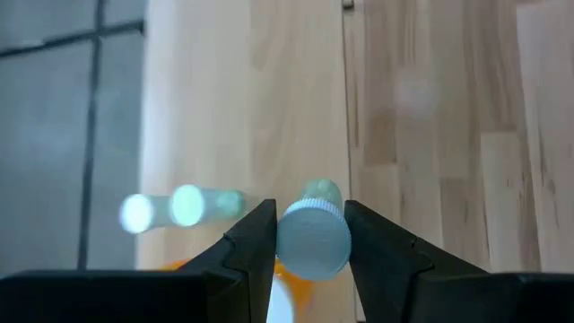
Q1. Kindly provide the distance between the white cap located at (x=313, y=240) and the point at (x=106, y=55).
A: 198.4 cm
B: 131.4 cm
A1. A

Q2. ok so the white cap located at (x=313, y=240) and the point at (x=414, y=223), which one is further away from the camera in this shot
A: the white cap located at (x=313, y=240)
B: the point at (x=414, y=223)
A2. B

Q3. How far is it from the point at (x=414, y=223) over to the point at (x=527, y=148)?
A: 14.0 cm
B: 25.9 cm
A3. A

